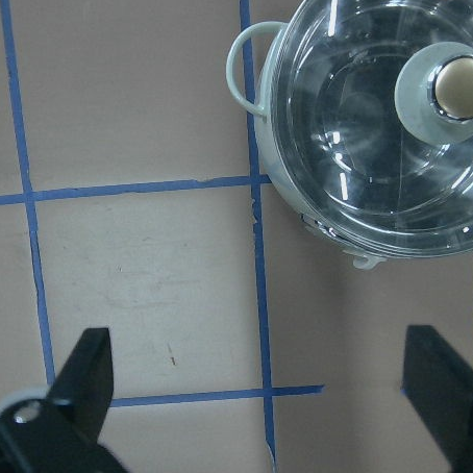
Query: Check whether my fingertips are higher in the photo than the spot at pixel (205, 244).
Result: nope
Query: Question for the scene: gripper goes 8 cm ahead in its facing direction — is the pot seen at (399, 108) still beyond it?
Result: yep
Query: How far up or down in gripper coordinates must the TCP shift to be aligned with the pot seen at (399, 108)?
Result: up by 7.7 cm
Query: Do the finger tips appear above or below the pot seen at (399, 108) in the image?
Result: below
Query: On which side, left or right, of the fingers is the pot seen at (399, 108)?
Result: right
